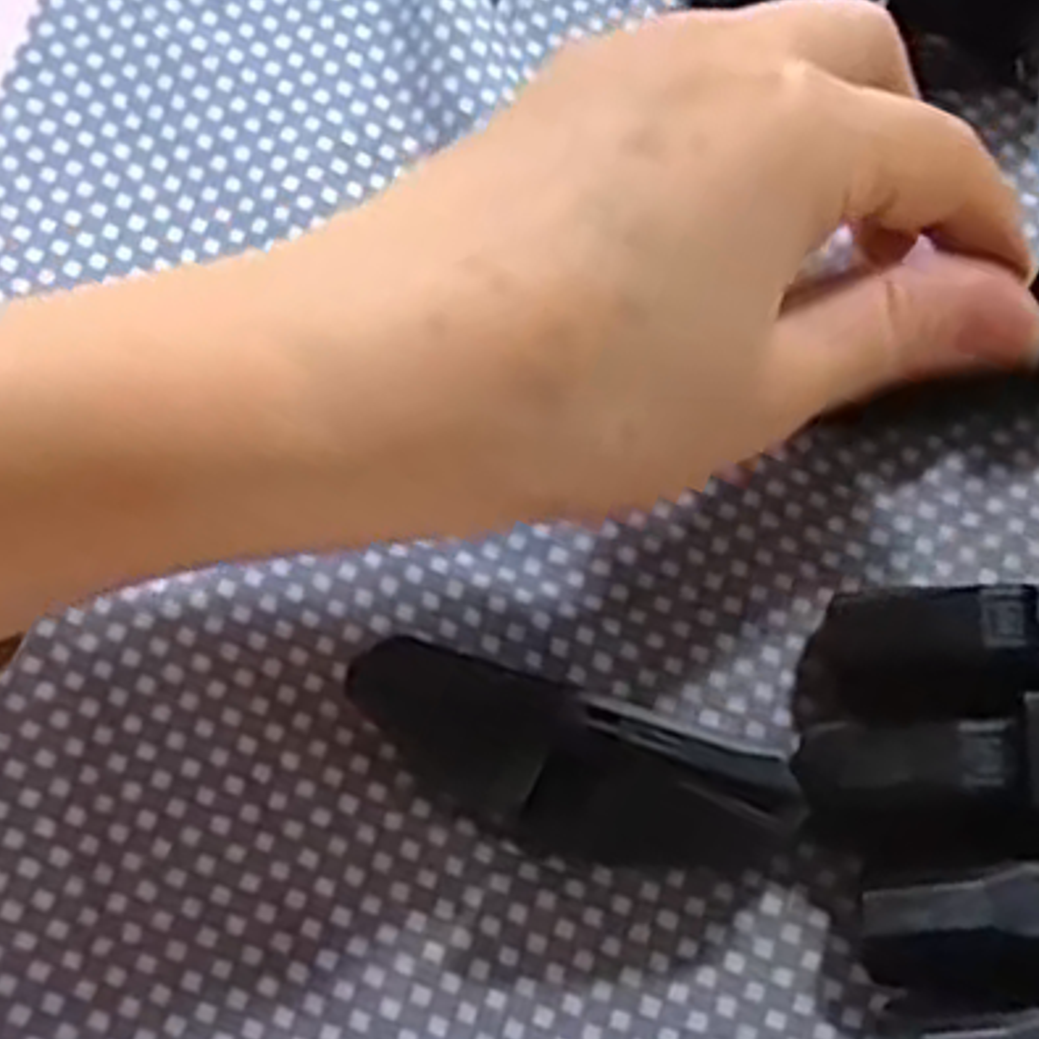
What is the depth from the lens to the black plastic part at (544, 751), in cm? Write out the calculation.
Edges: (343, 687), (793, 840)
Real size parallel to the image plane: about 7.4 cm
Size in the image = sqrt((793 - 343)^2 + (840 - 687)^2) = 475 px
Focal length: about 1550 px
Distance = focal length * real size / size in the image = 1550 * 7.4 / 475 = 24.1 cm
